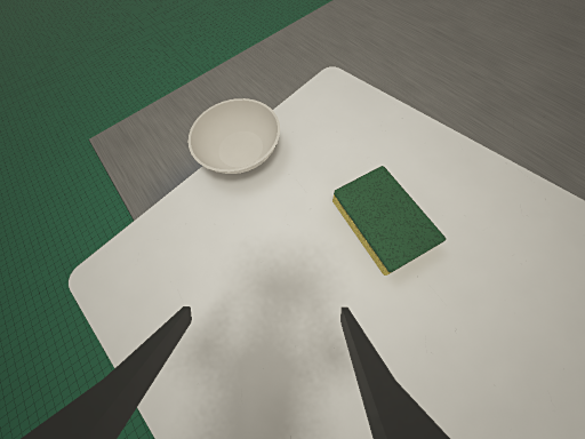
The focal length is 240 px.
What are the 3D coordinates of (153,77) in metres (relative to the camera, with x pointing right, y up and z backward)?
(-0.818, 0.838, -1.399)

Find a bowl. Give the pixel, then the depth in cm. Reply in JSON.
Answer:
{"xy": [234, 136], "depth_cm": 31.8}

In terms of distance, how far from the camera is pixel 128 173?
0.32 metres

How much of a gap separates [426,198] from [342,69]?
0.781 feet

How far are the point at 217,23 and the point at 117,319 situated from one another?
194.5 cm

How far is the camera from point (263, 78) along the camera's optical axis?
0.37m

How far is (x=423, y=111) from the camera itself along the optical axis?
0.32 metres

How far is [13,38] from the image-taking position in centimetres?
168.2

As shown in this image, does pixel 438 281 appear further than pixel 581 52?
No

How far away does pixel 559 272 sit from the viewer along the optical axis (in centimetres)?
22.7

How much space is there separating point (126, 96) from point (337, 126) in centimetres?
155.3

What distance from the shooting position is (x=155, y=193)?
29.9 cm

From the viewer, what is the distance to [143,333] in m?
0.23

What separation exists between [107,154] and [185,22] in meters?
1.83

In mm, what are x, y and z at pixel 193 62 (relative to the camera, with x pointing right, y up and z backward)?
(-593, 943, -1425)

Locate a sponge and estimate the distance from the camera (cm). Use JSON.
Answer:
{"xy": [386, 220], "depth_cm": 23.5}

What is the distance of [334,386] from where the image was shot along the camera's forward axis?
0.673 feet

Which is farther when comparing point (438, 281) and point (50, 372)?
point (50, 372)
